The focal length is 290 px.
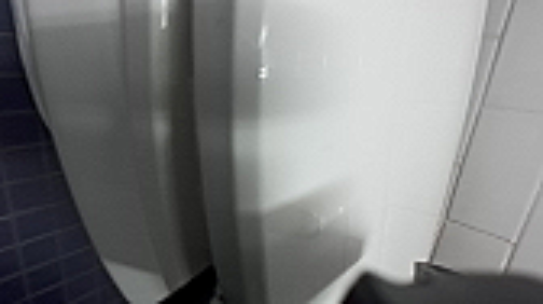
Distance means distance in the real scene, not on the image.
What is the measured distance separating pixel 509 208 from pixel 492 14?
23.1 centimetres

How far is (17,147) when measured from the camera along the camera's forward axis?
0.422 m

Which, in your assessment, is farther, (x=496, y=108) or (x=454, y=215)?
(x=454, y=215)

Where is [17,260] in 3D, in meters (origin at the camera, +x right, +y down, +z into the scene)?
(-0.397, 0.160, 0.458)

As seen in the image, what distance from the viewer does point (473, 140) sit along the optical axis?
0.366 meters

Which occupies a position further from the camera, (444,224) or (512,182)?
(444,224)

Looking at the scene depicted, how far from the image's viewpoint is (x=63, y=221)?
1.623ft

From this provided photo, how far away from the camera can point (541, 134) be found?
32.2 cm

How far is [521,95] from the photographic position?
32.7cm

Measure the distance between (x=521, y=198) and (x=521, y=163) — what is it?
43mm

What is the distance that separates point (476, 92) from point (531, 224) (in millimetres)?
171

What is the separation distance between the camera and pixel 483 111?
0.354 metres

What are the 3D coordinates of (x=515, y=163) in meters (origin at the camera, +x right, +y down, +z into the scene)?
(0.294, 0.004, 0.342)

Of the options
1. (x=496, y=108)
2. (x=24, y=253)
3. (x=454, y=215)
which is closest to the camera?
(x=496, y=108)

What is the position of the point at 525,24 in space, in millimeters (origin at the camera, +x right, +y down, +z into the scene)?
(282, -148, 315)

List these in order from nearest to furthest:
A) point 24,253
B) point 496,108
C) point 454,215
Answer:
point 496,108, point 454,215, point 24,253

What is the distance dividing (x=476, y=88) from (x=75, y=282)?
71.7cm

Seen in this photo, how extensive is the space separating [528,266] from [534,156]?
0.137 metres

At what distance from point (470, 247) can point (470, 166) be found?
0.112 m

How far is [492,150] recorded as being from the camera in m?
0.354

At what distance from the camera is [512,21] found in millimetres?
321

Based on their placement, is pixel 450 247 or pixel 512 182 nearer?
pixel 512 182

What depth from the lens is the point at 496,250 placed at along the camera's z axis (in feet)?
1.217
